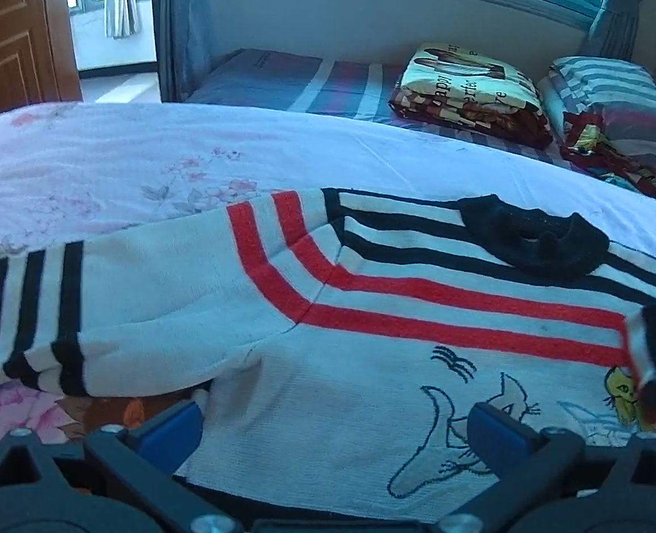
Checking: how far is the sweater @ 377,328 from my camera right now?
Roughly 10.9 inches from the viewpoint.
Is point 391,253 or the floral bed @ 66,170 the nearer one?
Point 391,253 is nearer the lens.
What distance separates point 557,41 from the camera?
I'd estimate 60.0 inches.
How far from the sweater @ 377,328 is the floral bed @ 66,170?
~16.1 inches
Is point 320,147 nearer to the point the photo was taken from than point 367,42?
yes
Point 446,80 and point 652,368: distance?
It's about 47.8 inches.
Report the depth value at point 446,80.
About 48.3 inches from the camera.
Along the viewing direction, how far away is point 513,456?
That's 3.9 inches.
